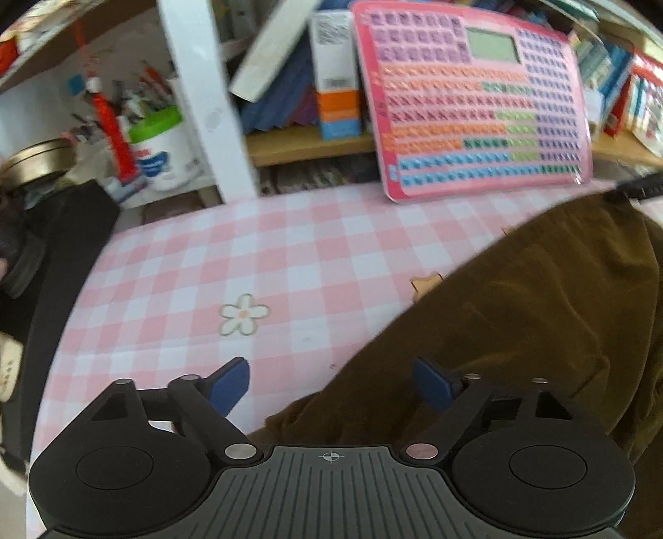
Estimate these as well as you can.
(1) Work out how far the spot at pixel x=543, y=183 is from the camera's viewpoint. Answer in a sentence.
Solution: From the viewpoint of this photo, the spot at pixel x=543, y=183 is 29.2 cm away.
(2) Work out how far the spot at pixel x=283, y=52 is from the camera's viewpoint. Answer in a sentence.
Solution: From the viewpoint of this photo, the spot at pixel x=283, y=52 is 20.9 cm away.
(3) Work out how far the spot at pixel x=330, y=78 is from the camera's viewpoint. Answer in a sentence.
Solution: From the viewpoint of this photo, the spot at pixel x=330, y=78 is 25.3 cm away.
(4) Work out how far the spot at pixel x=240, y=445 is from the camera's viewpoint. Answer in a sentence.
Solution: From the viewpoint of this photo, the spot at pixel x=240, y=445 is 6.2 cm away.
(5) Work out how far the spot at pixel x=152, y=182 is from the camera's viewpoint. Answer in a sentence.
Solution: From the viewpoint of this photo, the spot at pixel x=152, y=182 is 35.2 cm away.
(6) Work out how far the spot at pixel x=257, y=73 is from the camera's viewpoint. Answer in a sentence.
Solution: From the viewpoint of this photo, the spot at pixel x=257, y=73 is 21.5 cm away.
